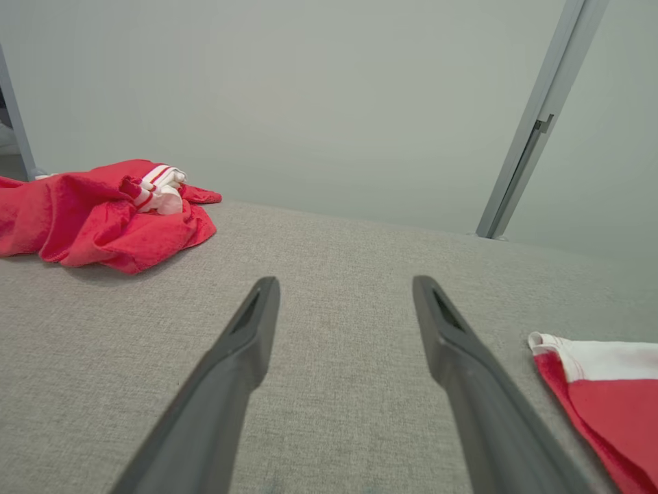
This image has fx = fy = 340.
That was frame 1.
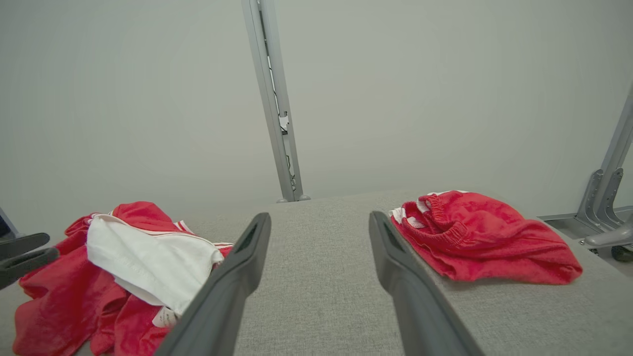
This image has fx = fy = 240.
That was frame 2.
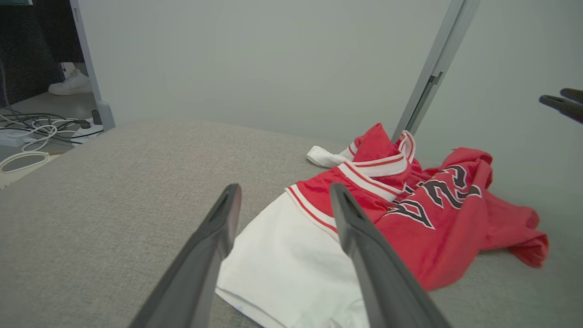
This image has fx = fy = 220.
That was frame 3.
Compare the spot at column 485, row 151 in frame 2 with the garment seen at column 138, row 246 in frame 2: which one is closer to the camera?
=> The garment seen at column 138, row 246 in frame 2.
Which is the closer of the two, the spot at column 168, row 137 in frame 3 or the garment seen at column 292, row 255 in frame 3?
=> The garment seen at column 292, row 255 in frame 3.
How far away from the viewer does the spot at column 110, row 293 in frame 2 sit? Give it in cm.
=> About 21.5 centimetres.
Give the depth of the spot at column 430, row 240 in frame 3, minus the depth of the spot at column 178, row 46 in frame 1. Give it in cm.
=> -38.2 centimetres.
